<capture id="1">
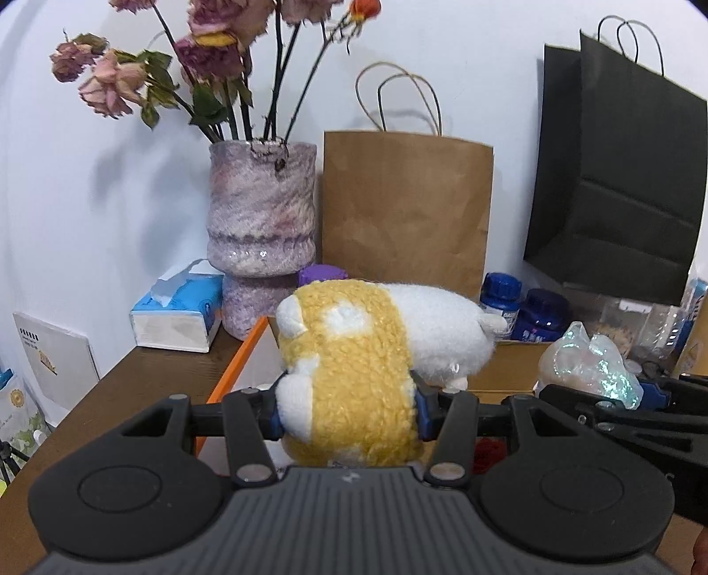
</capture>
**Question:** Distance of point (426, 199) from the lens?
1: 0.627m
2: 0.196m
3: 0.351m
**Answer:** 3: 0.351m

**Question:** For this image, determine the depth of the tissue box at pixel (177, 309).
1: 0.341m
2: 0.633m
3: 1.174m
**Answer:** 1: 0.341m

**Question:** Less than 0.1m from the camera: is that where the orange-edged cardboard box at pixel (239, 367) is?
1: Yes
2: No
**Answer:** 2: No

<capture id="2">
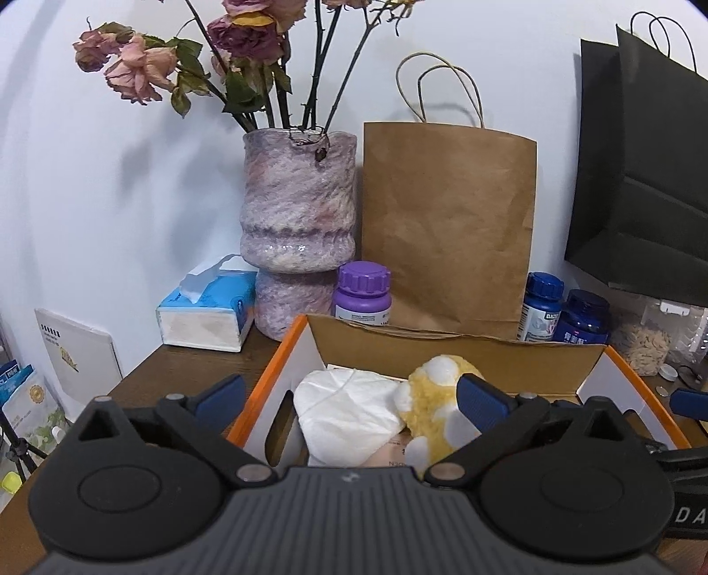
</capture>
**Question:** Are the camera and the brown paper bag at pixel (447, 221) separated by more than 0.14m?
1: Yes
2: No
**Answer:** 1: Yes

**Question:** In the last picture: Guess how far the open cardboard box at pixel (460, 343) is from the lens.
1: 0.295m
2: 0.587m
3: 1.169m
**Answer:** 1: 0.295m

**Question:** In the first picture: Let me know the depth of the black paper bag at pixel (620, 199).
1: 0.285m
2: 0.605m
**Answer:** 1: 0.285m

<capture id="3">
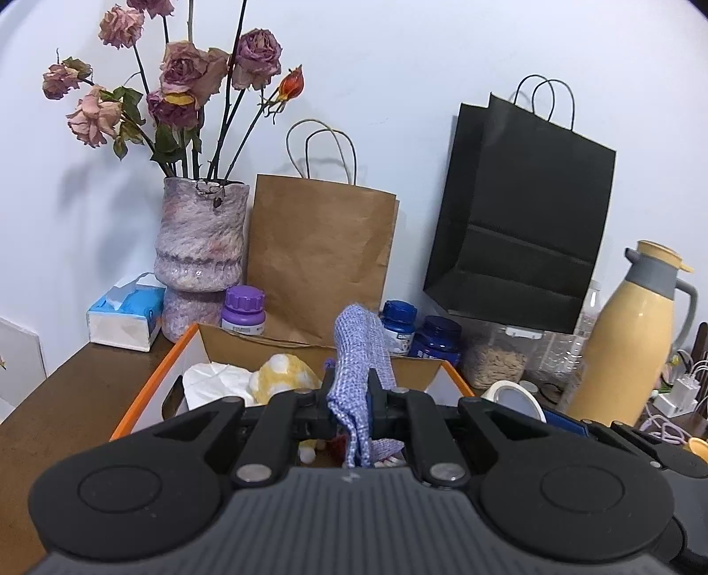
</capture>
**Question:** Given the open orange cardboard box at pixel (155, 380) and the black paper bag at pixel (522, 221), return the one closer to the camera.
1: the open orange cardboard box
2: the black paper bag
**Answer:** 1: the open orange cardboard box

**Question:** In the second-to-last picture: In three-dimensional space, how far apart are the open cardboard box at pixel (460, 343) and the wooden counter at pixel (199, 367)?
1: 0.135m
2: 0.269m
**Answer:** 2: 0.269m

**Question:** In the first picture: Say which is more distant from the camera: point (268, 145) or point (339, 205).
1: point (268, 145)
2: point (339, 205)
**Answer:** 2: point (339, 205)

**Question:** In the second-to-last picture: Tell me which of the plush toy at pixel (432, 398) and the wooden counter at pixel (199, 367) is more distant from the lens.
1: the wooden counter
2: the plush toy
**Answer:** 1: the wooden counter

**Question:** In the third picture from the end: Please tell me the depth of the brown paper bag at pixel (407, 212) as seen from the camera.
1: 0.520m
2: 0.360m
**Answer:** 2: 0.360m

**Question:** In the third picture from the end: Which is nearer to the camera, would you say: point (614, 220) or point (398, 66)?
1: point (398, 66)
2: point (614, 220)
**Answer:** 2: point (614, 220)

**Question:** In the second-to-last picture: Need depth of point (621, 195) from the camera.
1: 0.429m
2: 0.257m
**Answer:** 2: 0.257m

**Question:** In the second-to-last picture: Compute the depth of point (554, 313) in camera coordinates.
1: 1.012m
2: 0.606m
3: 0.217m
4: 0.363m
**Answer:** 4: 0.363m

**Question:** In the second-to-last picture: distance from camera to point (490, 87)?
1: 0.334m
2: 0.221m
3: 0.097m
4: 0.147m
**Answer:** 1: 0.334m

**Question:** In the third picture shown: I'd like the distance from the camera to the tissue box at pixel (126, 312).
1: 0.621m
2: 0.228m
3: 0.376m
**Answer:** 3: 0.376m

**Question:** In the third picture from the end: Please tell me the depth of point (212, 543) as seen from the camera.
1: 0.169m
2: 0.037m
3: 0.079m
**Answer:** 2: 0.037m

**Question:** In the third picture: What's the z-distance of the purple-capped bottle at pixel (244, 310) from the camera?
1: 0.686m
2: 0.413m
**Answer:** 2: 0.413m

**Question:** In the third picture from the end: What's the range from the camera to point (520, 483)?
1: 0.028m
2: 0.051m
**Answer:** 2: 0.051m

